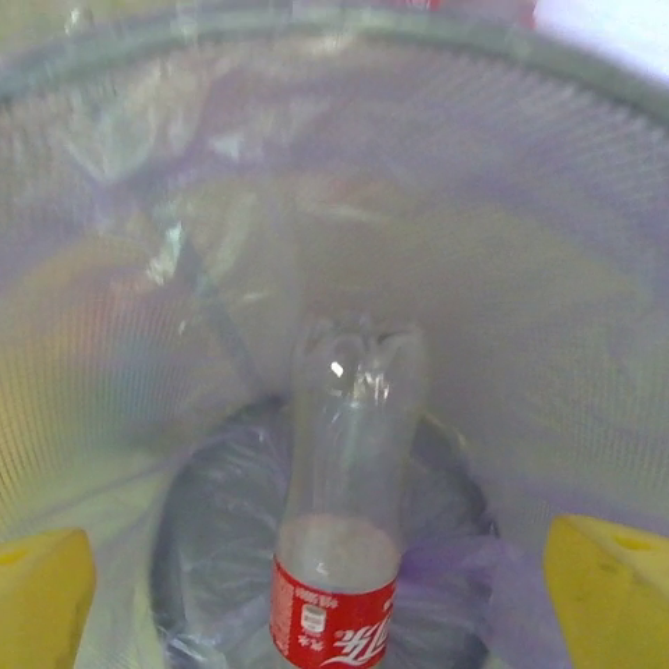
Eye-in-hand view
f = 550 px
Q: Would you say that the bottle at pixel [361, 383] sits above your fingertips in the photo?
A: Yes.
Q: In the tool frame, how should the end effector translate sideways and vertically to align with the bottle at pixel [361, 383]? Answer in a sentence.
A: Move the gripper 21 millimetres to the right and 45 millimetres down.
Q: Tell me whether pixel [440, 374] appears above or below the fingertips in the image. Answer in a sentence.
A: Pixel [440, 374] appears above the fingertips in the image.
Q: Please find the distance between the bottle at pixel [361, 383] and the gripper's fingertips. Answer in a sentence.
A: Right now, the bottle is 145 millimetres from the gripper tips.
